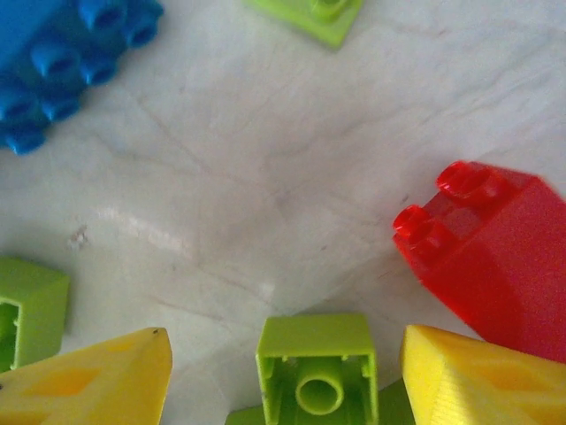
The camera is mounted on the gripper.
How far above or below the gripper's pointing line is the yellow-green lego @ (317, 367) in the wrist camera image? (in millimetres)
The TCP, moving up or down in the tool frame to center on the yellow-green lego @ (317, 367), needs to go 9 millimeters down.
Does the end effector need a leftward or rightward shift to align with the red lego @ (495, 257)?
To line up with the red lego @ (495, 257), the gripper must shift right.
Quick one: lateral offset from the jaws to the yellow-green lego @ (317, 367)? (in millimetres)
Relative to the jaws, the side-to-side position of the yellow-green lego @ (317, 367) is 9 millimeters right.
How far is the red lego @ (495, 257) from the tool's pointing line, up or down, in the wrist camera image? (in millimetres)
In the wrist camera image, the vertical offset of the red lego @ (495, 257) from the gripper's pointing line is 32 millimeters up.
